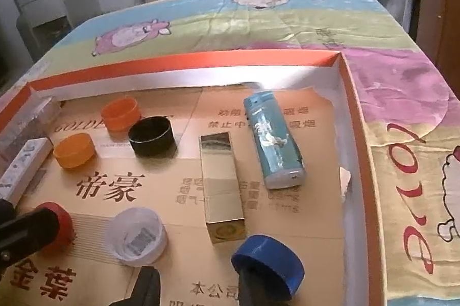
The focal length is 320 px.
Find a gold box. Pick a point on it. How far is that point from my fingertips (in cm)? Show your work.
Where the fingertips would meet: at (204, 280), depth ≈ 12.9 cm
Gold box: at (220, 182), depth ≈ 15.4 cm
Ahead = object depth - fingertip depth = 15.4 - 12.9 = 2.5 cm
Right of the fingertips ≈ 0.8 cm
Down from the fingertips ≈ -4.2 cm
Straight-line distance = √(ahead² + right² + down²) = √(2.5² + 0.8² + (-4.2)²) = 5.0 cm
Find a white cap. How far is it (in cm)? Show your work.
Pixel: (135, 235)
Edge pixels: (114, 255), (159, 218)
Span in pixels = √((159 - 114)² + (255 - 218)²) = 58 px
True span ≈ 3.0 cm
Depth = focal length · true span / span in pixels = 320 · 3.0 / 58 = 16.6 cm
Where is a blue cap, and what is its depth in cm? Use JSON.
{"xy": [259, 253], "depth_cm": 11.6}
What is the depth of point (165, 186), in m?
0.18
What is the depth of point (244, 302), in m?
0.10
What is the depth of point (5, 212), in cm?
16.9
